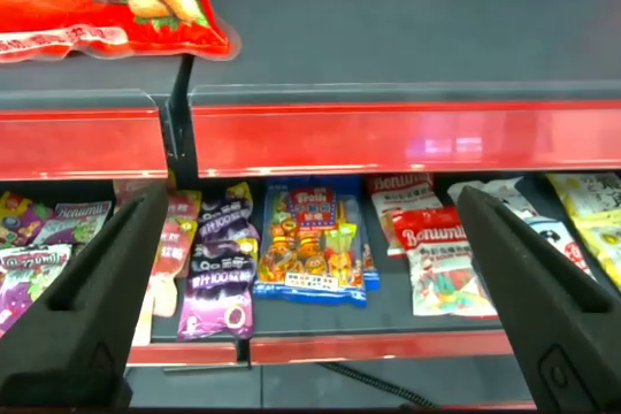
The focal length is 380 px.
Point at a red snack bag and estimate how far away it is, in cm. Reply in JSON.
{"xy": [450, 293], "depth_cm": 50.9}
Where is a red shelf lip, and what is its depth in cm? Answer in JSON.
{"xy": [483, 136], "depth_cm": 20.6}
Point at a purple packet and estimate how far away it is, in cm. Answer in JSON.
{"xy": [216, 304], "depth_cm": 50.4}
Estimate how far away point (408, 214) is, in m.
0.568
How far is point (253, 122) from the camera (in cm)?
19.4
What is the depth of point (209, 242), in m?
0.566
